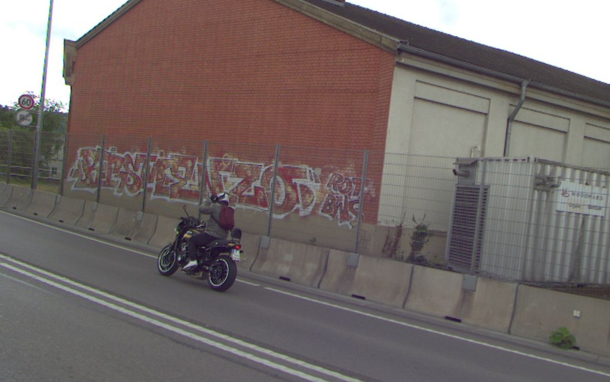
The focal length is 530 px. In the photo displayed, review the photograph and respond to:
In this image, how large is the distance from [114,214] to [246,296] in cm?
925

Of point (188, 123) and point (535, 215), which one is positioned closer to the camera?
point (535, 215)

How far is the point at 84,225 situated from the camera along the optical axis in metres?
17.4

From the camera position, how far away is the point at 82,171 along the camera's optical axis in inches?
845

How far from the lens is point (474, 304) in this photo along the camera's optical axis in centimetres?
926

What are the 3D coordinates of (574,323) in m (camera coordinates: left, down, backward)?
(-4.40, 2.08, -8.24)

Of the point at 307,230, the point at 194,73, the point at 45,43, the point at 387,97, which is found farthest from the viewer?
the point at 45,43

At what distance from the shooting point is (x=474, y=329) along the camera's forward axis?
8.89 metres

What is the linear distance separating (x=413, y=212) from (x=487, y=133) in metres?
3.09

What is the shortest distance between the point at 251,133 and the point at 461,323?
910 cm

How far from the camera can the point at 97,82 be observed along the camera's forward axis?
21.2 meters

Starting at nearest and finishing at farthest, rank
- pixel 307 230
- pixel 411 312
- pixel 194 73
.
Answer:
pixel 411 312
pixel 307 230
pixel 194 73

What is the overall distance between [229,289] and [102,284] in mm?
2106

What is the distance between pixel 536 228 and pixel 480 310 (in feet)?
7.83

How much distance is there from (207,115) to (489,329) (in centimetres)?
1154

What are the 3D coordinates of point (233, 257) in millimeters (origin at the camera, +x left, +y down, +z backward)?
(1202, 1087, -9227)

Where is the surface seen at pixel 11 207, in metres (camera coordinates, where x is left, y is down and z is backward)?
(11.10, 0.64, -21.60)

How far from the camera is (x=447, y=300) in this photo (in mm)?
9556

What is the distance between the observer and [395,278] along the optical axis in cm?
1027

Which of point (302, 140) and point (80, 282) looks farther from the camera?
point (302, 140)

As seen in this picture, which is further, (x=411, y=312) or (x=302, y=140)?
(x=302, y=140)

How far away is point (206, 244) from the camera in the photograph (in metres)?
9.62

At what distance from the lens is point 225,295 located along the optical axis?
907 centimetres
